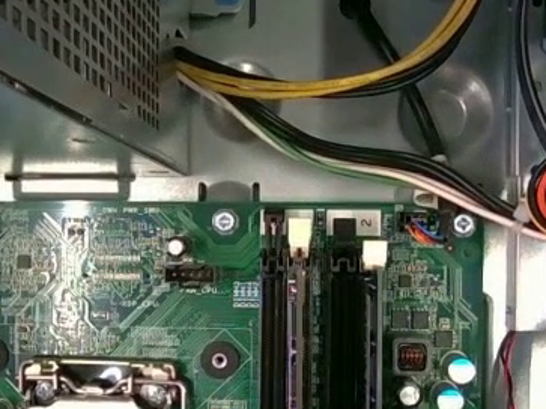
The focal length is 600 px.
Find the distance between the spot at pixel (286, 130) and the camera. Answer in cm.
approx. 17.8cm

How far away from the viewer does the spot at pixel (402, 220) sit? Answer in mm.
approx. 181mm

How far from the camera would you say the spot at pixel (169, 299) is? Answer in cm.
approx. 18.5cm

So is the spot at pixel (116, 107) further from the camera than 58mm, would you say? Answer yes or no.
yes

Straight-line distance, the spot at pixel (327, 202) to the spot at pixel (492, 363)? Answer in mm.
approx. 72mm

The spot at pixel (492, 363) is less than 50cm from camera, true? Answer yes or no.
yes

